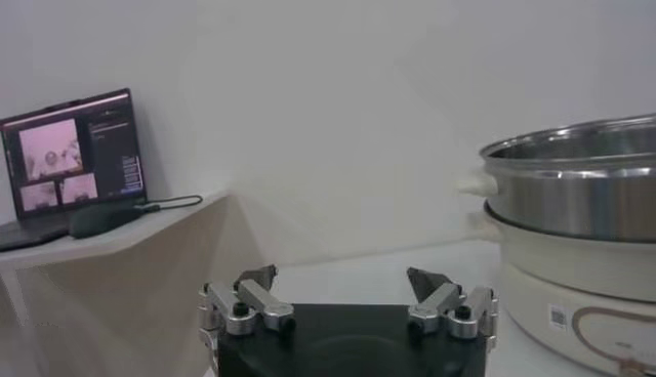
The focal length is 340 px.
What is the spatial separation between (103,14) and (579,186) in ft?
3.129

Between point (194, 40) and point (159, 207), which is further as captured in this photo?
point (194, 40)

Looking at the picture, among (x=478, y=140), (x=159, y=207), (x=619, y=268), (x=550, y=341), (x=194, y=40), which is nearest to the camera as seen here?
(x=619, y=268)

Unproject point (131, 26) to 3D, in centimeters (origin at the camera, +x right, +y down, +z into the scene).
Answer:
(-44.5, -36.8, 75.0)

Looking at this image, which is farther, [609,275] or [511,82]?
[511,82]

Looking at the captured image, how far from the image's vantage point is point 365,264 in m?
0.693

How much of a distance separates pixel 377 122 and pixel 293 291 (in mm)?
379

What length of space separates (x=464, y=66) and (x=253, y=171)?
1.610 feet

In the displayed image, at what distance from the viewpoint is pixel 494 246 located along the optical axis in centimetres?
64.8

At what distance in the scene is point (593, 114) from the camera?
0.629 meters

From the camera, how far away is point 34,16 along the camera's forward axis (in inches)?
30.81

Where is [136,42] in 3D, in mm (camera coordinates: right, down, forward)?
(-436, -333, 755)

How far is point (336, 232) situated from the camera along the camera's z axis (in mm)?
753

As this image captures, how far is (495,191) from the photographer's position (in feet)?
1.289

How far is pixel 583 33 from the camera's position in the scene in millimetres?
613

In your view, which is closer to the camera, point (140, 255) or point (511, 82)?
point (511, 82)

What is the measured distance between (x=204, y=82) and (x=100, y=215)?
1.186 ft

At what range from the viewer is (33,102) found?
2.693 feet

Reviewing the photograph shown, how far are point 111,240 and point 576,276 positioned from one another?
0.563 m

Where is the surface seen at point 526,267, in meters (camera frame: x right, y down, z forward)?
(0.222, 0.088, 0.377)

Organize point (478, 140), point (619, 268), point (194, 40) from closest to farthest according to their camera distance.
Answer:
1. point (619, 268)
2. point (478, 140)
3. point (194, 40)

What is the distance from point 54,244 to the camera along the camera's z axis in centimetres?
50.5

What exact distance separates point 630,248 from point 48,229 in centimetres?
79.4
